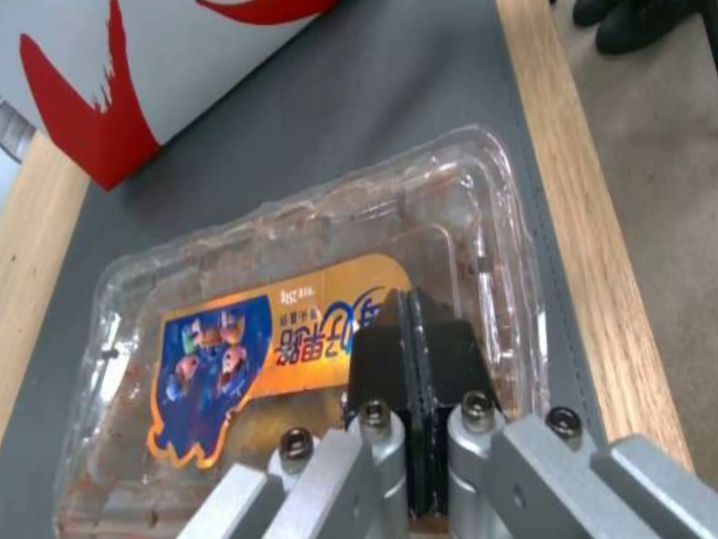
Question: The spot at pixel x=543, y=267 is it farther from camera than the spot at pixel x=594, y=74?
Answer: no

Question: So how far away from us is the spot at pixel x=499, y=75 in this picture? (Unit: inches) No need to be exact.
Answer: 8 inches

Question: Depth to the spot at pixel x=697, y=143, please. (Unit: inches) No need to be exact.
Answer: 34 inches

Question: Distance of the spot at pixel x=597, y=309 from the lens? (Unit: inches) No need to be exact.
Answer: 5 inches

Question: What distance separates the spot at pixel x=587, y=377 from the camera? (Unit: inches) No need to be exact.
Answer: 5 inches

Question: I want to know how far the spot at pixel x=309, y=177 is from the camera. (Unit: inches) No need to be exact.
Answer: 9 inches

